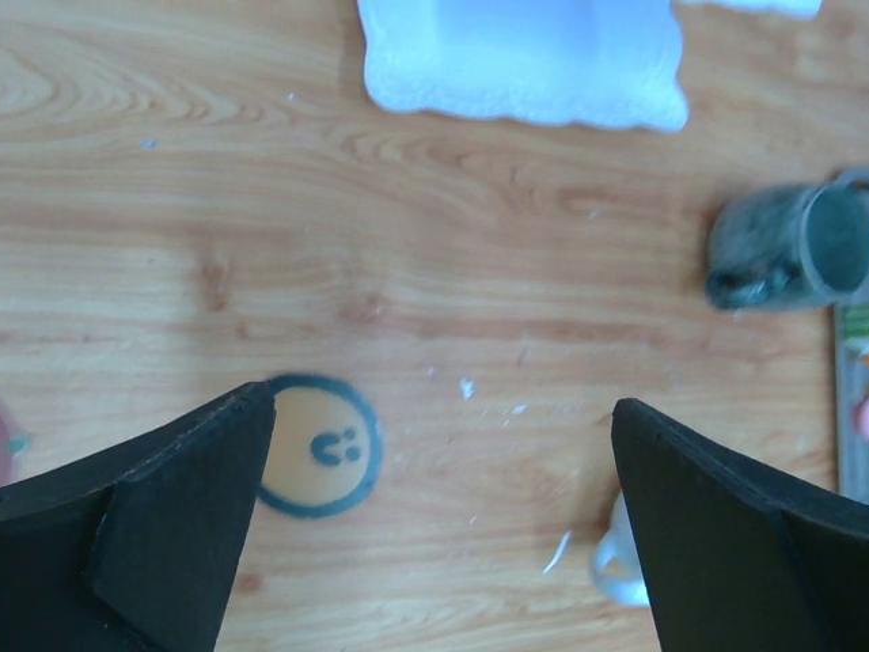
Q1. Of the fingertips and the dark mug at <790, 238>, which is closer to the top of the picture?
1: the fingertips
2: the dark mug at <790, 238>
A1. 2

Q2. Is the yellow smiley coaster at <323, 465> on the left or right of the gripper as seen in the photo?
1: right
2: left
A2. 2

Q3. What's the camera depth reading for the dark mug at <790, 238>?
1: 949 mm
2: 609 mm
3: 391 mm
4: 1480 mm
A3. 3

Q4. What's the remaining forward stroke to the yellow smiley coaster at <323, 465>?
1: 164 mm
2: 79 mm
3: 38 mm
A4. 2

